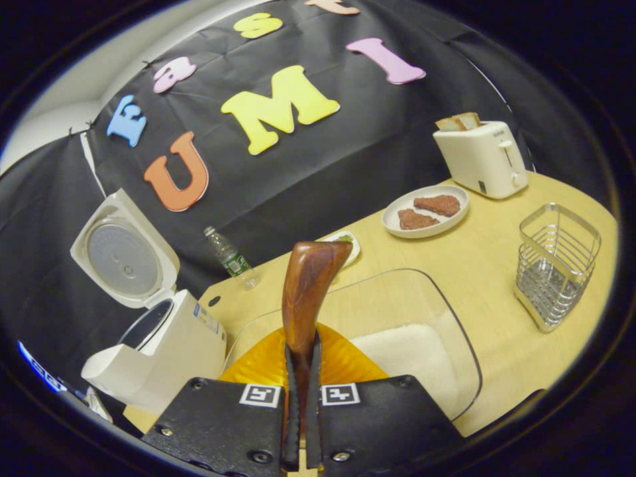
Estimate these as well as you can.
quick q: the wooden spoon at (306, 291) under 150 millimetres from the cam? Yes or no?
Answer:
Yes
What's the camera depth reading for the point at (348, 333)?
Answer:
273 millimetres
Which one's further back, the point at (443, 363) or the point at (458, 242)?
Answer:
The point at (458, 242)
